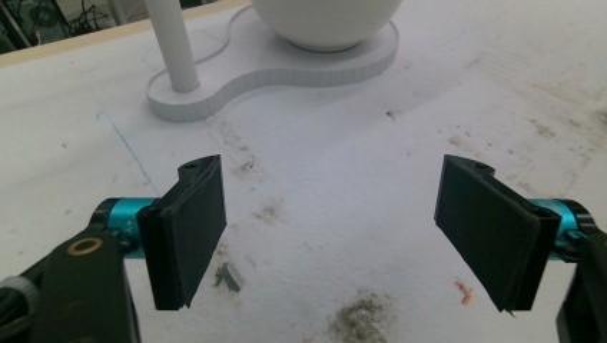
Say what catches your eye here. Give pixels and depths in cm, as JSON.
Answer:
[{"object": "upright post", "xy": [172, 43], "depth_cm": 20.6}, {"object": "white stand", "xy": [287, 65], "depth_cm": 26.1}]

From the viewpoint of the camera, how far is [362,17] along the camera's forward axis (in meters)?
0.235

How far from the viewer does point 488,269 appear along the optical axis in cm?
8.1

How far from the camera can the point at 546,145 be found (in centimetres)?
22.5

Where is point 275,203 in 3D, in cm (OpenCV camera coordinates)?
(-1.6, 1.9, 18.2)

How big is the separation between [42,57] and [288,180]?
0.270m

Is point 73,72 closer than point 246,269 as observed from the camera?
No

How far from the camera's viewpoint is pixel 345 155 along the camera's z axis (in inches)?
8.31

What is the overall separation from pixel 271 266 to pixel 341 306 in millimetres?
39

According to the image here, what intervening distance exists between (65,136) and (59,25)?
1386 mm

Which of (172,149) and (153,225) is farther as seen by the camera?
(172,149)

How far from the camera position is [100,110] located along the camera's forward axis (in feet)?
0.766

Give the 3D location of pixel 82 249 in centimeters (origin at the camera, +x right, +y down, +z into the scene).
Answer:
(-4.6, 1.6, 6.3)

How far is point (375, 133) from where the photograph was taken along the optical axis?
22.6 centimetres

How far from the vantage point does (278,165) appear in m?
0.203

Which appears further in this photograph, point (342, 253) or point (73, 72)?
point (73, 72)

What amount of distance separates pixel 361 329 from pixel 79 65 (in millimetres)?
311

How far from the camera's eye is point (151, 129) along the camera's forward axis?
0.222 metres
